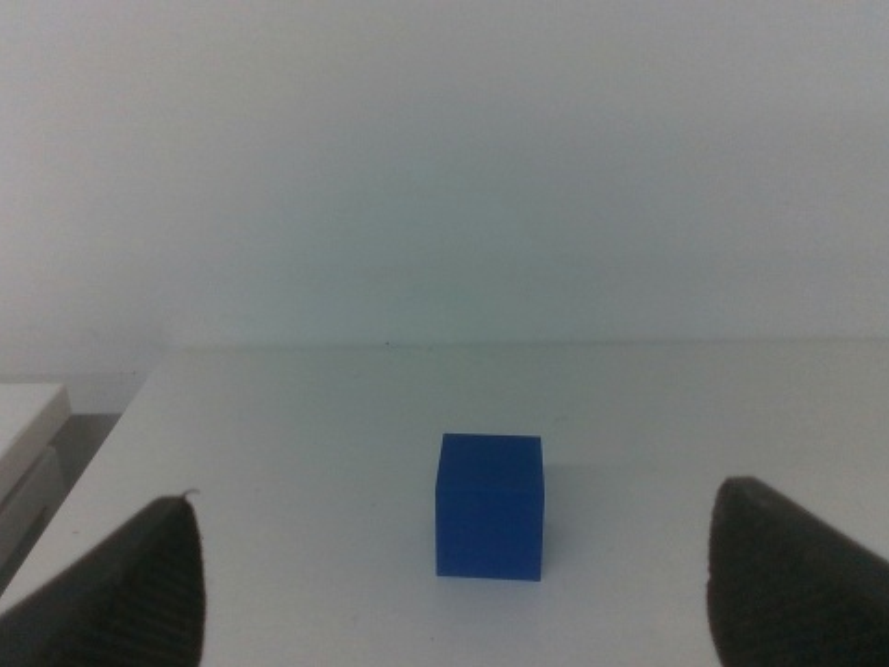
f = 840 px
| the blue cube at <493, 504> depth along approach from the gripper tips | 9.1 inches |
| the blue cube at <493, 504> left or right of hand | right |
